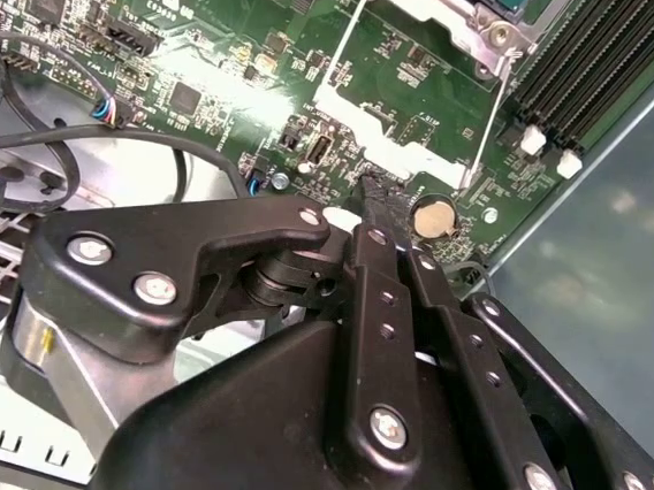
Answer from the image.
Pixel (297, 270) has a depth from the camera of 11.0 cm.
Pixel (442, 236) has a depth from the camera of 22.1 cm.
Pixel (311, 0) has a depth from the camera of 15.6 cm.
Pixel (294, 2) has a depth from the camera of 15.6 cm.
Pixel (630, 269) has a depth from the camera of 15.8 cm.
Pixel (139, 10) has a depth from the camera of 17.4 cm.
